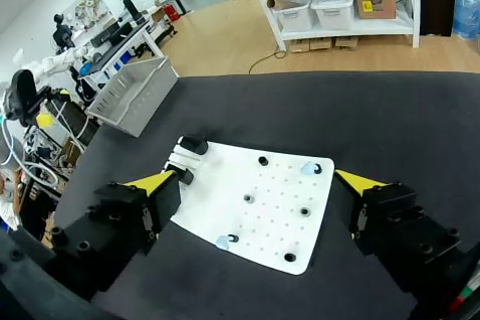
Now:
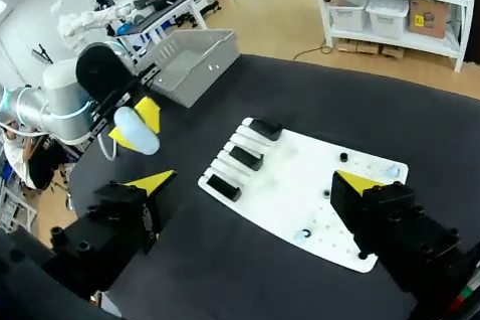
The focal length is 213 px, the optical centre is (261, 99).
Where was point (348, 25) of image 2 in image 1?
[297, 26]
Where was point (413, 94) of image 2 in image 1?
[338, 82]
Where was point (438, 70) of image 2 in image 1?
[395, 51]
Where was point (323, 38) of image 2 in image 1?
[276, 44]
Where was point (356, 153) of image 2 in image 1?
[277, 154]
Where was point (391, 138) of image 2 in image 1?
[314, 133]
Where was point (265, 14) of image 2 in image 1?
[219, 30]
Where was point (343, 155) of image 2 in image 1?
[263, 158]
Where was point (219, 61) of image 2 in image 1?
[158, 89]
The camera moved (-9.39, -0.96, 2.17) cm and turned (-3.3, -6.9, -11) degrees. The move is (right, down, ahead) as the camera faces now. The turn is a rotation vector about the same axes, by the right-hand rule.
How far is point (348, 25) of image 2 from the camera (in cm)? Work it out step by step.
Match in image 1: (297, 26)
Lens distortion: too large to triangulate
Depth ≈ 151.9 cm
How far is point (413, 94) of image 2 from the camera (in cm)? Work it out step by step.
Match in image 1: (338, 82)
Lens distortion: too large to triangulate
Depth ≈ 31.8 cm
